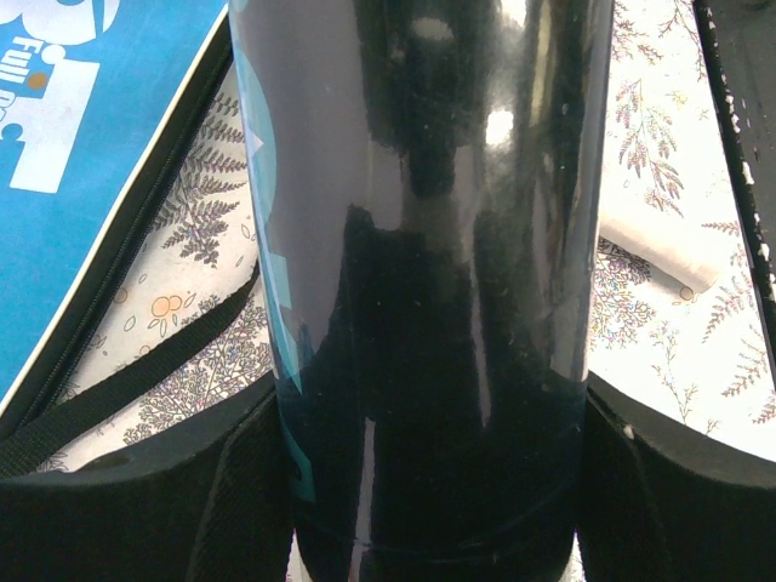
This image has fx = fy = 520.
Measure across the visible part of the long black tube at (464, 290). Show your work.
True size ≈ 5.5 cm
Opposite edges: (267, 290), (589, 290)
Apparent size = 589 - 267 = 322 px
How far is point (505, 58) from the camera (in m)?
0.07
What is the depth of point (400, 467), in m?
0.09
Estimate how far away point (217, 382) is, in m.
0.27
